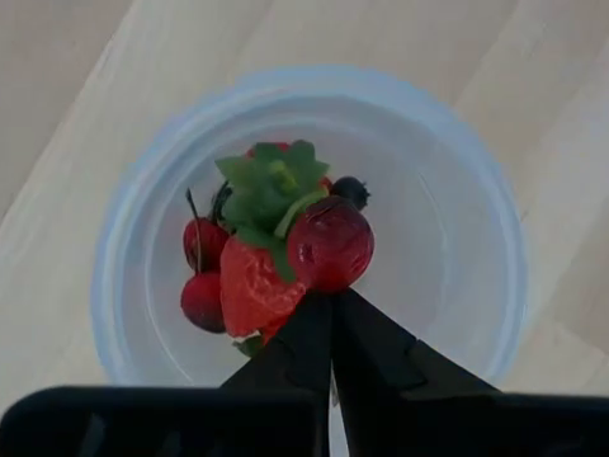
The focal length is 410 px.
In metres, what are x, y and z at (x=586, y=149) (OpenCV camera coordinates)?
(0.151, -0.042, 0.229)

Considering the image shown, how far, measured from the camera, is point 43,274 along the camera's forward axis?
0.172 metres

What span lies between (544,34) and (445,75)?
0.059m

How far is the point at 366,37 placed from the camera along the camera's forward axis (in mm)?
199

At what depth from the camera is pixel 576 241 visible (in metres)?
0.232

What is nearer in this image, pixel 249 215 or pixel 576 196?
pixel 249 215

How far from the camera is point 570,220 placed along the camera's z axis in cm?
23.0

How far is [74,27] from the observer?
16.9 cm

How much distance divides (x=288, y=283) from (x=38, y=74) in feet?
0.465

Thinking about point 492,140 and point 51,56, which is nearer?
point 51,56

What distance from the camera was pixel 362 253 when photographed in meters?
0.106

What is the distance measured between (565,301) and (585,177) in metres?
0.069

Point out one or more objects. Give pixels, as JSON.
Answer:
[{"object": "produce", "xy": [282, 248]}, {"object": "tupperware", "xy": [466, 274]}]

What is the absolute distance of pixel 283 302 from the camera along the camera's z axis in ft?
0.413

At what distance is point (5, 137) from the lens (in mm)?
165

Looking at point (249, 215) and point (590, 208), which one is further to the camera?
point (590, 208)

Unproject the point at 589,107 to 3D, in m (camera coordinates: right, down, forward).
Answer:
(0.151, -0.064, 0.227)
